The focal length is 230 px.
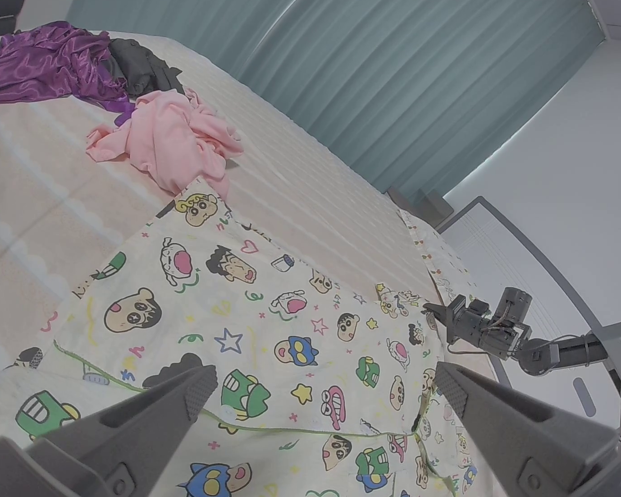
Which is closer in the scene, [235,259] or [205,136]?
[235,259]

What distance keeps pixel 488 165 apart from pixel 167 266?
1.955 m

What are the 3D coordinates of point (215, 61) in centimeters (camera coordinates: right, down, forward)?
(-58.9, -113.5, 114.1)

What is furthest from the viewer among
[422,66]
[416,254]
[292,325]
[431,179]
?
[431,179]

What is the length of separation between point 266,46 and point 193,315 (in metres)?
1.540

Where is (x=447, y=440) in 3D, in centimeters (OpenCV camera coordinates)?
(22.0, 31.7, 27.5)

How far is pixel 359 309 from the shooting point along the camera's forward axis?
381 millimetres

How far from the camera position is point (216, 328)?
0.698ft

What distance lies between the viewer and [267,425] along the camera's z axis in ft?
0.551

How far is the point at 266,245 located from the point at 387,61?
146.0cm

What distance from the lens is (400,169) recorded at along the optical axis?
157.4 cm

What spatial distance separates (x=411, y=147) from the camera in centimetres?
146.4

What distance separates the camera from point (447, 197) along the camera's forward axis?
158.2 cm

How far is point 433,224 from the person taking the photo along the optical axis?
149.9 cm

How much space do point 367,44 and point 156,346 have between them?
1.629m

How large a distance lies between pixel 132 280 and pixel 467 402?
9.87 inches

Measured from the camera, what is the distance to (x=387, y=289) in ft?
1.663

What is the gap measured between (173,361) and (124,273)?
0.307 ft

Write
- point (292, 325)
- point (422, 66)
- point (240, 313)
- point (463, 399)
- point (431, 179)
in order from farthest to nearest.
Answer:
point (431, 179) → point (422, 66) → point (292, 325) → point (240, 313) → point (463, 399)

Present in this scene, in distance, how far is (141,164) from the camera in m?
0.268

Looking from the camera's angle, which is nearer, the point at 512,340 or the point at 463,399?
the point at 463,399

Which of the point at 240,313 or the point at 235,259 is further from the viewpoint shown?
the point at 235,259

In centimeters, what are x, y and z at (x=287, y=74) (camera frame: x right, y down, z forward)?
(-14.8, -103.7, 120.6)
